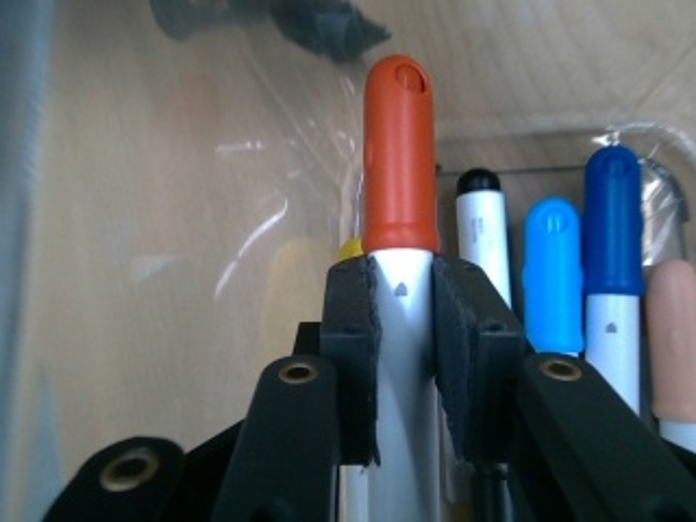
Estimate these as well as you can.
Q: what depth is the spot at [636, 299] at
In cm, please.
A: The camera is 13.6 cm from the spot at [636, 299].
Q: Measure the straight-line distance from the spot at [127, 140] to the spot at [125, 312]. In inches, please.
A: Straight line: 2.7 in.
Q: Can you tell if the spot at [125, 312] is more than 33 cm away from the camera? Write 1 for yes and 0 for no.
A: 0
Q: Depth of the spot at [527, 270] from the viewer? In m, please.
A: Approximately 0.146 m.
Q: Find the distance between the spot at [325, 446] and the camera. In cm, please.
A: Estimated at 5.5 cm.
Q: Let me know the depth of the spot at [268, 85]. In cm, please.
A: 18.5 cm, roughly.
